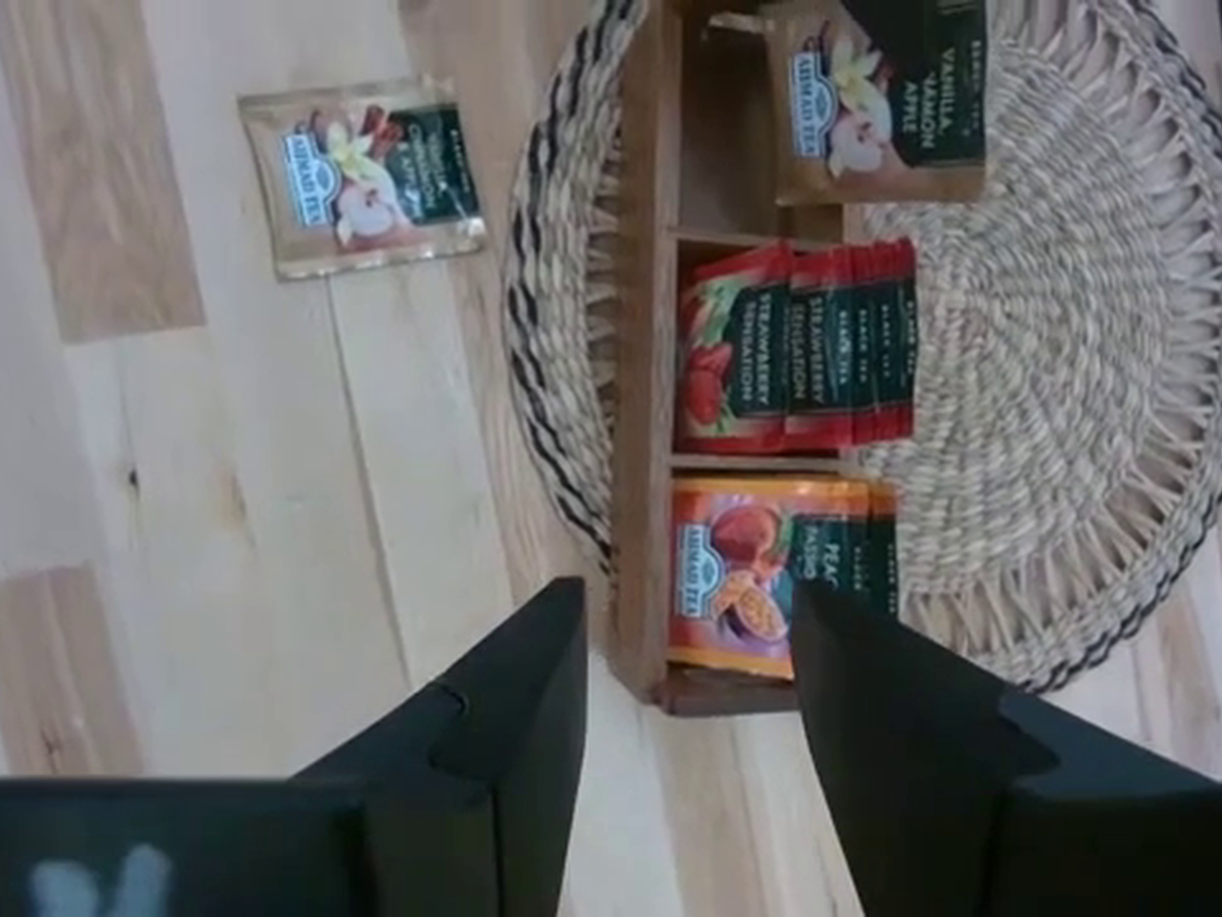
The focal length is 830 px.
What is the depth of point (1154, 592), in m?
0.40
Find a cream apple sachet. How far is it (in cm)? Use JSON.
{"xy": [362, 143], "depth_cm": 29.9}
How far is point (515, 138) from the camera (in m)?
0.32
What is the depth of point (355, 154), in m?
0.30
